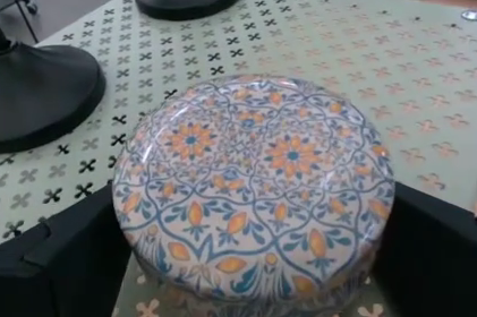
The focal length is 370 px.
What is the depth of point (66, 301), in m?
0.065
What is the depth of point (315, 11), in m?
0.198
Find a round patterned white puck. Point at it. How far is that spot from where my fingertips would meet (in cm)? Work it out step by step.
Where the fingertips would meet: pixel (242, 185), depth ≈ 11.0 cm
Round patterned white puck: pixel (253, 186), depth ≈ 7.8 cm
Forward = object depth − fingertip depth = 7.8 − 11.0 = -3.2 cm
Right of the fingertips ≈ 0.0 cm
Down from the fingertips ≈ -0.5 cm
Distance = √(forward² + right² + down²) = √((-3.2)² + 0.0² + (-0.5)²) = 3.2 cm
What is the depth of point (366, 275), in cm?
7.6
